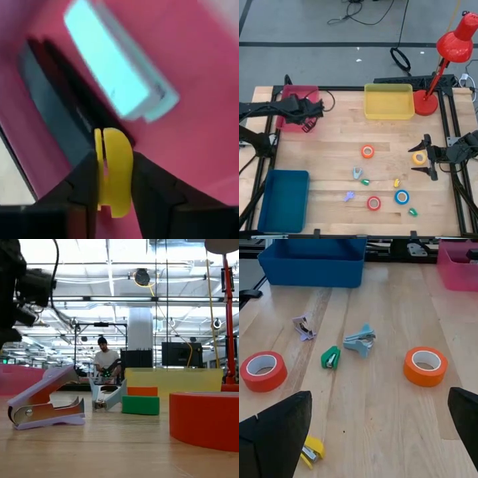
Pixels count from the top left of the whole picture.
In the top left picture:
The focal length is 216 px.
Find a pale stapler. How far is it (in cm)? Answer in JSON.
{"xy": [117, 70], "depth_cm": 15.0}
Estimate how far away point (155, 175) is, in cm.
7.9
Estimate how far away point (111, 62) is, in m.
0.152
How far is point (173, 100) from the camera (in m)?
0.172
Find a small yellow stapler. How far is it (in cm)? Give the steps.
Pixel: (113, 171)
Opposite edges: (112, 127), (116, 217)
Size in the image = sqrt((116 - 112)^2 + (217 - 127)^2) = 90 px
Actual size: about 4.0 cm
Distance from the camera = focal length * actual size / size in the image = 216 * 4.0 / 90 = 9.6 cm
